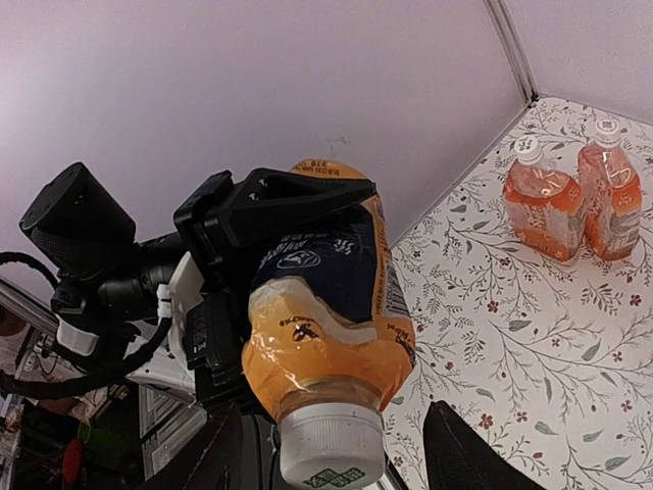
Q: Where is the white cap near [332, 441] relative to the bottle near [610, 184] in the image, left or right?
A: left
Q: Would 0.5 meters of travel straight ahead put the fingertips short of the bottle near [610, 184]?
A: no
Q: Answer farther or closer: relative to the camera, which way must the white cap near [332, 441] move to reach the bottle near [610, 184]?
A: farther
